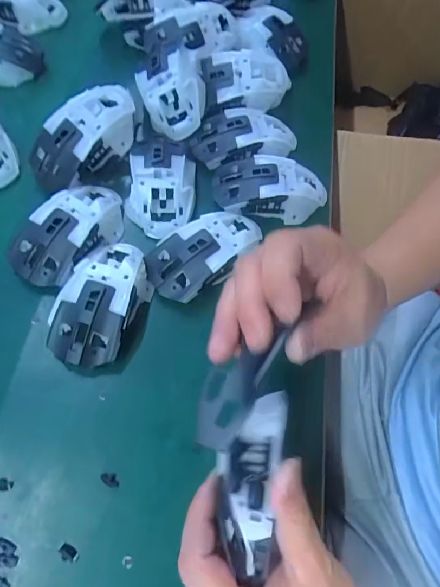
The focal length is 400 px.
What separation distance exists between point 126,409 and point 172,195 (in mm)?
200

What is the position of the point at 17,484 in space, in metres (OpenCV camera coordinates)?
(-0.144, 0.136, 0.287)

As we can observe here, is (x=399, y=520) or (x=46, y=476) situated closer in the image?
(x=46, y=476)

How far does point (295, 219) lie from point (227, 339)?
222 millimetres

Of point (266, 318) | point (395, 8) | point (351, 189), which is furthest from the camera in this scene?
point (395, 8)

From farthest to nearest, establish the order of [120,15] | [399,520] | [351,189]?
[351,189]
[120,15]
[399,520]

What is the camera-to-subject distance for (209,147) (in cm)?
41.8

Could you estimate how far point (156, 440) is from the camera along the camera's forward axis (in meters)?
0.305

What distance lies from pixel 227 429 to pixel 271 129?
323mm

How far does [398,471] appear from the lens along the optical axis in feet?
1.169

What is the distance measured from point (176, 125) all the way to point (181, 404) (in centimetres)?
28.3

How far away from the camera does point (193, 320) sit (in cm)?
35.1

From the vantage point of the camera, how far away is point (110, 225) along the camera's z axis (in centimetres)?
38.1

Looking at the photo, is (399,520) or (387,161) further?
(387,161)

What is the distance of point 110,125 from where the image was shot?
375 mm

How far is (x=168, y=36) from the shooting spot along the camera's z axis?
1.503 ft

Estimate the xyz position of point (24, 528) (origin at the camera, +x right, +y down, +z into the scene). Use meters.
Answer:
(-0.133, 0.160, 0.275)

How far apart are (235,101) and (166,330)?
0.259 metres

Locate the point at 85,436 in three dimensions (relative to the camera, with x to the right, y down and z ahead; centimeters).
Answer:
(-10.1, 10.8, 30.4)

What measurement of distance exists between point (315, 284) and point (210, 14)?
1.287 feet

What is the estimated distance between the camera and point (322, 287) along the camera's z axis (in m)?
0.242

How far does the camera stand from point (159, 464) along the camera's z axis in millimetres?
299

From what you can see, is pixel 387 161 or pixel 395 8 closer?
pixel 387 161
